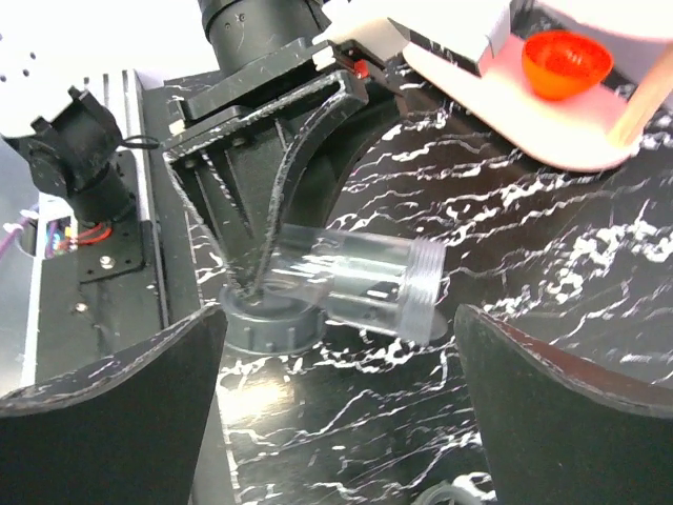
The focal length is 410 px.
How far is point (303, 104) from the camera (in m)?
0.168
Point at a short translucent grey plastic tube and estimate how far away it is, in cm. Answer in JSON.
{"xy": [374, 283], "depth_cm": 20.1}
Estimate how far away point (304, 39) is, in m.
0.168
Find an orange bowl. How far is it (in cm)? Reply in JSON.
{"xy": [564, 63], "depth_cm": 55.2}
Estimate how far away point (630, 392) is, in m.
0.073
